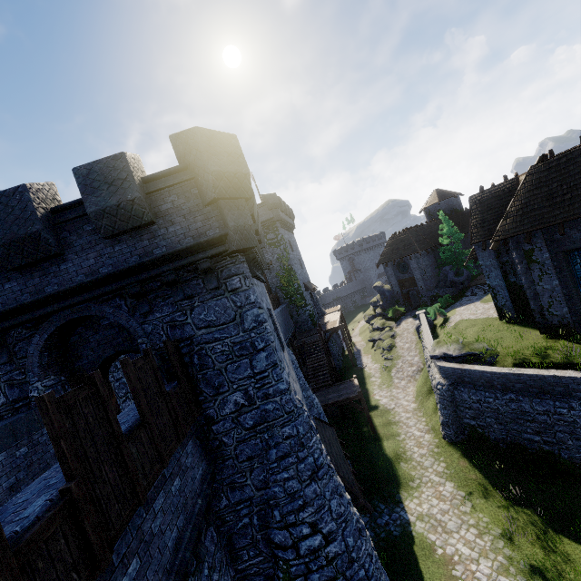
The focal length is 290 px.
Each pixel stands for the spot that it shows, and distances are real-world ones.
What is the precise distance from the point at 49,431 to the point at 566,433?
1757 centimetres

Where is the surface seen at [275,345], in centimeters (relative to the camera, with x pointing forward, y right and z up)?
(879, -45, -166)

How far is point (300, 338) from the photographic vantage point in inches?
1260

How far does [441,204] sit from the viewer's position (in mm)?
45156

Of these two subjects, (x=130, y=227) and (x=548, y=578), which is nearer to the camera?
(x=130, y=227)

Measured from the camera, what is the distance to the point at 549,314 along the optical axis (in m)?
15.7

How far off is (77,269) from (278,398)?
21.2ft

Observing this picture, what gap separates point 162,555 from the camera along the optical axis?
195 inches

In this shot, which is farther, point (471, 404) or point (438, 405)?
point (438, 405)

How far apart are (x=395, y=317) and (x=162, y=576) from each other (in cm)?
3917

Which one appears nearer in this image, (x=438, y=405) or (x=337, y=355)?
(x=438, y=405)

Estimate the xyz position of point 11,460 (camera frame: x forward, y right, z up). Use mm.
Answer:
(6633, -6374, -3886)

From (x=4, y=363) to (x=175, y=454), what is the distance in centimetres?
563

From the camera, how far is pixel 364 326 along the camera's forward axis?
5212 centimetres

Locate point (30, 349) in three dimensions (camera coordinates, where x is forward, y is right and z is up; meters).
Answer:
(8.01, -7.17, -1.61)

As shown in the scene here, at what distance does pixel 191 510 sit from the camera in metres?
6.32

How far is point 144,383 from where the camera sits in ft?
19.2

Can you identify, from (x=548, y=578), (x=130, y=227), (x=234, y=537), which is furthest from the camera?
(x=548, y=578)

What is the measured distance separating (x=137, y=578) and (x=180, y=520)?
1.56 meters

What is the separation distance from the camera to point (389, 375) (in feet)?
92.9

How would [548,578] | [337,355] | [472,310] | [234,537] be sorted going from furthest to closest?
[337,355]
[472,310]
[548,578]
[234,537]

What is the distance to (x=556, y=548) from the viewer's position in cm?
1070

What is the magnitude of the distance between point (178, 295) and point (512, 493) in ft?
54.7
